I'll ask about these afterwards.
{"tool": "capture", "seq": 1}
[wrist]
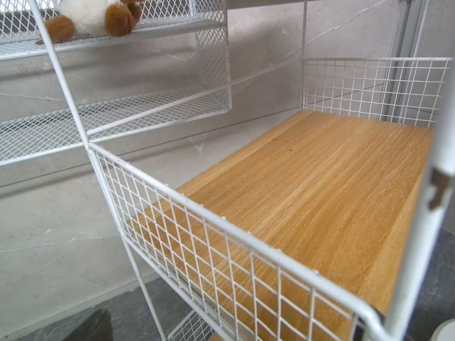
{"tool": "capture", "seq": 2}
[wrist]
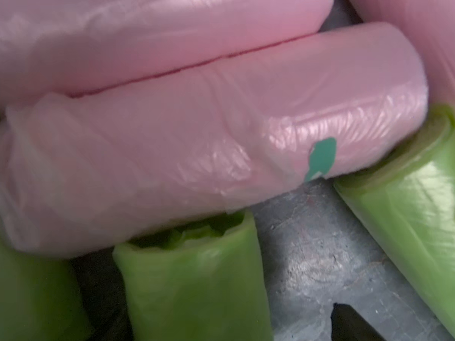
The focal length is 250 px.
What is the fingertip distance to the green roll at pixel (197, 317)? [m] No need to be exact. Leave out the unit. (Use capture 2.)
0.03
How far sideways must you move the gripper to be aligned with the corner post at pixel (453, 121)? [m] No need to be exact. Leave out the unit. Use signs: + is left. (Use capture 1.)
-0.04
